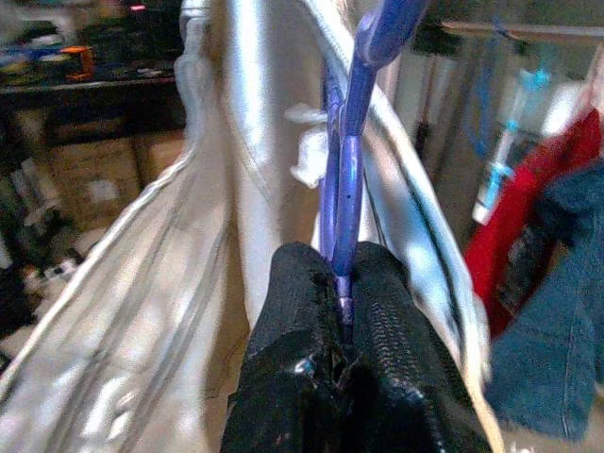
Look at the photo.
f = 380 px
> How do the spot at (161, 234) and the spot at (392, 149) compare, which is closer to the camera?
spot at (392, 149)
> Give me the range from the camera to the spot at (395, 342). Use cm.
6.2
> Tell me how far into the scene the spot at (272, 282) sits, measured from the camera. Use cm.
7.9
> What's the z-distance of the spot at (278, 68) from the camera in cm?
15.4
> Can you tell how far the spot at (251, 175) is from the camera in cm?
16.5
